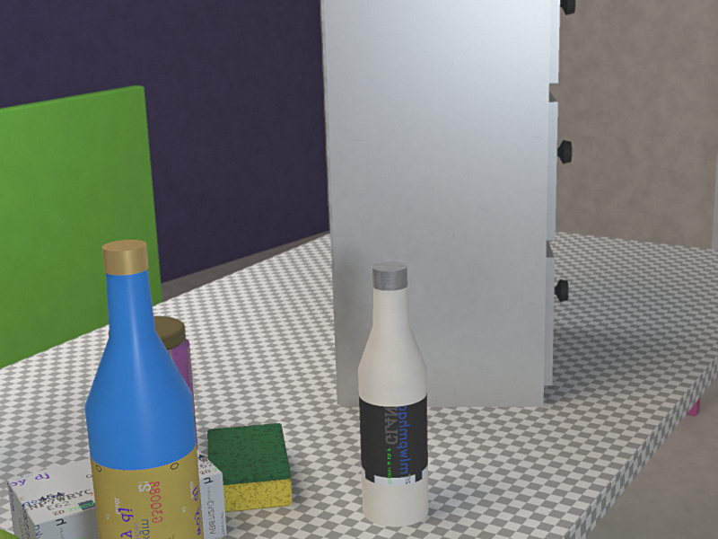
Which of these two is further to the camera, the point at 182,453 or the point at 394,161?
the point at 394,161

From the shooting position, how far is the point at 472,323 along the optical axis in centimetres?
118.8

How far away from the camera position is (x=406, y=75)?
1118 millimetres

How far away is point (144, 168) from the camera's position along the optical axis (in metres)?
3.073

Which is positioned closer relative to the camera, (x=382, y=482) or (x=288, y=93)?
(x=382, y=482)

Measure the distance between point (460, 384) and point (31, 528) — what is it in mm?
504

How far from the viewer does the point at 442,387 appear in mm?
1212

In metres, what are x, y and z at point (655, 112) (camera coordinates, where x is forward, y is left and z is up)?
(4.279, -1.157, 0.611)

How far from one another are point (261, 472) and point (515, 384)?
1.097ft

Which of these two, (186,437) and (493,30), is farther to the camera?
(493,30)

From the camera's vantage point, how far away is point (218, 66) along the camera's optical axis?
4.826 metres

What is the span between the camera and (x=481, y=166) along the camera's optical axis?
1139 mm

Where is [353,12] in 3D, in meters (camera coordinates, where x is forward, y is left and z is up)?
(1.104, 0.006, 0.259)

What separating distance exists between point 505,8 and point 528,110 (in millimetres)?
105

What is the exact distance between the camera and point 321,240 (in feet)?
6.327

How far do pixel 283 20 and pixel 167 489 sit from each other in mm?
4512

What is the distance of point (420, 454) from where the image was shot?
96.2 centimetres
